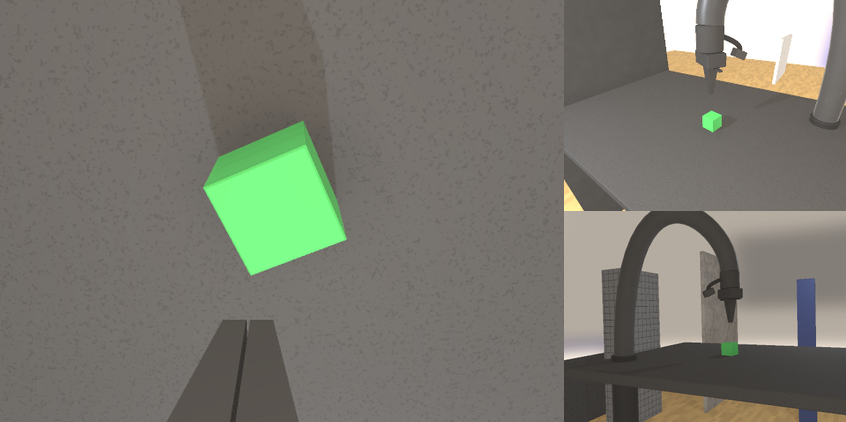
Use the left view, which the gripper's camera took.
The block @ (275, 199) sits 19.0 cm from the camera.
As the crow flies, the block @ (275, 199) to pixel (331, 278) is 8.6 cm.
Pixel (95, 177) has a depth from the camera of 23.7 cm.
